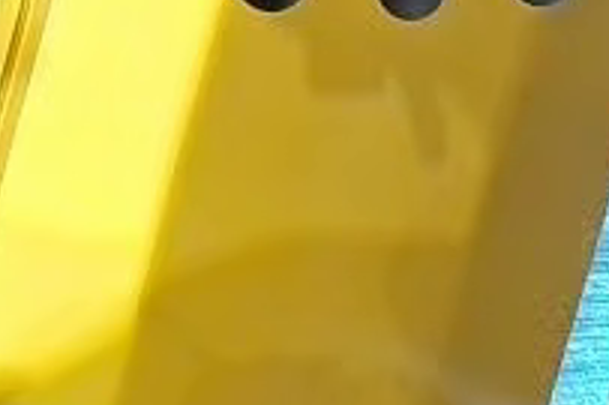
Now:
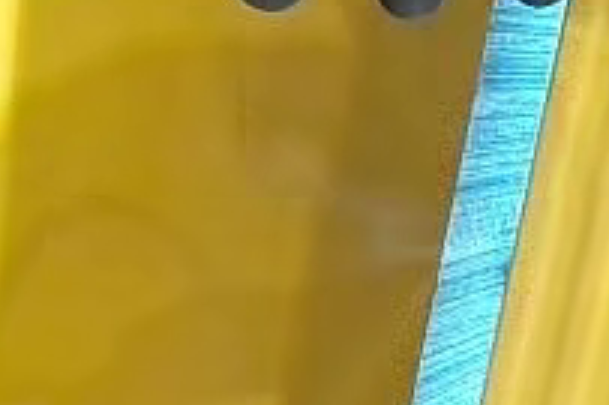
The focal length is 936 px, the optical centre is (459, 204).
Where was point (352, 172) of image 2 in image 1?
[458, 364]
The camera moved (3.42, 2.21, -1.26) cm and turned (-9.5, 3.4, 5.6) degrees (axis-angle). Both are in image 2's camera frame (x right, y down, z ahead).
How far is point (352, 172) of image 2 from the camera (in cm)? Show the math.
In image 1: (458, 364)
Lens distortion: small
With the camera's turn undone = (458, 364) rotated by (9.5, -3.4, -5.6) degrees = (411, 210)
Shift in x = 411 - 352 = 59 px
Pixels from centre = 411 - 459 = -48 px
Depth = (focal length * move right - pixels from centre * move ahead) / shift = (936 * 3.42 - (-48) * (-1.26)) / 59 = (3201.12 - 60.48) / 59 = 3140.64 / 59 = 53.2 cm
